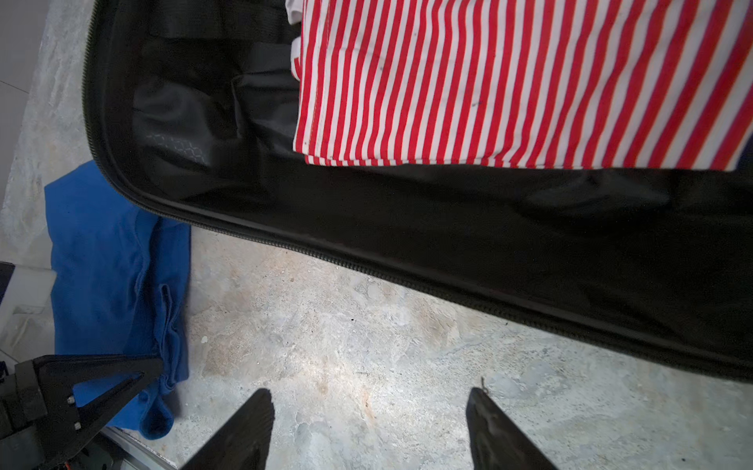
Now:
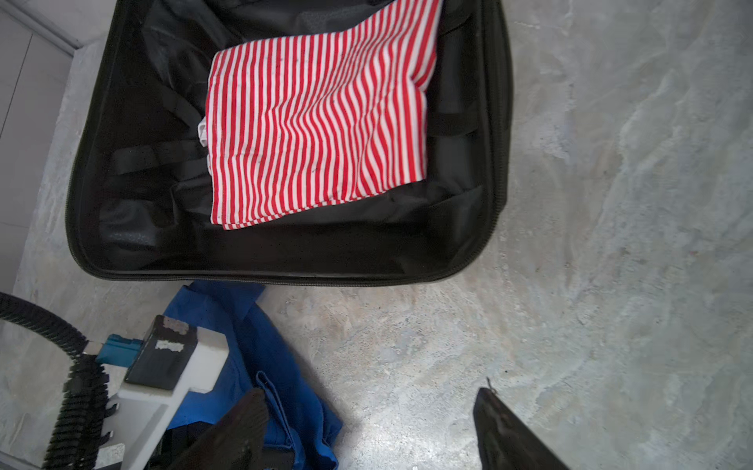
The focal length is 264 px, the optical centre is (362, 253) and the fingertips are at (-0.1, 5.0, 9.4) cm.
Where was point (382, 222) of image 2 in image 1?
[552, 209]
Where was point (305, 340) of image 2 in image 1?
[389, 335]
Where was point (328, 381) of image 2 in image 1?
[412, 394]
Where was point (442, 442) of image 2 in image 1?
out of view
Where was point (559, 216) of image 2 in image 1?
out of view
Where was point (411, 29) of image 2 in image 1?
out of view
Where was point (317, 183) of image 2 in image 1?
[477, 127]
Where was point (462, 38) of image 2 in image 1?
out of view
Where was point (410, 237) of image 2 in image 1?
[583, 241]
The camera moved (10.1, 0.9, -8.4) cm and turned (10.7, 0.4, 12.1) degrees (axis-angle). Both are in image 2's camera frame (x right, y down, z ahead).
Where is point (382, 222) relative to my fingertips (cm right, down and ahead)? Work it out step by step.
In image 1: (552, 209)
Lens distortion: small
Without the rotation = (552, 209) rotated by (-10.7, -0.4, -12.1) degrees = (536, 221)
Disparity in x = 536 - 382 = 154 px
Pixels from centre = 536 - 362 = 174 px
Depth = (focal length × move right - pixels from centre × move ahead) / disparity = (264 × 10.1 - 174 × (-8.4)) / 154 = (2666.4 - (-1461.6)) / 154 = 4128 / 154 = 26.8 cm
Right of the camera ≈ 2.0 cm
Down from the camera ≈ -2.9 cm
Offset = (right, down, depth) - fingertips = (2.0, -2.9, 26.8) - (-0.1, 5.0, 9.4) = (2.1, -7.9, 17.4) cm
Would closing now pinch that exact spot? no
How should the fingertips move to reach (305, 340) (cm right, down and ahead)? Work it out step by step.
In image 1: (389, 335)
Lens distortion: small
Without the rotation = (389, 335) rotated by (-10.7, -0.4, -12.1) degrees = (413, 384)
Disparity in x = 413 - 305 = 108 px
Pixels from centre = 413 - 362 = 51 px
Depth = (focal length × move right - pixels from centre × move ahead) / disparity = (264 × 10.1 - 51 × (-8.4)) / 108 = (2666.4 - (-428.4)) / 108 = 3094.8 / 108 = 28.7 cm
Right of the camera ≈ -6.2 cm
Down from the camera ≈ 8.8 cm
Offset = (right, down, depth) - fingertips = (-6.2, 8.8, 28.7) - (-0.1, 5.0, 9.4) = (-6.1, 3.8, 19.3) cm
Would closing now pinch that exact spot? no
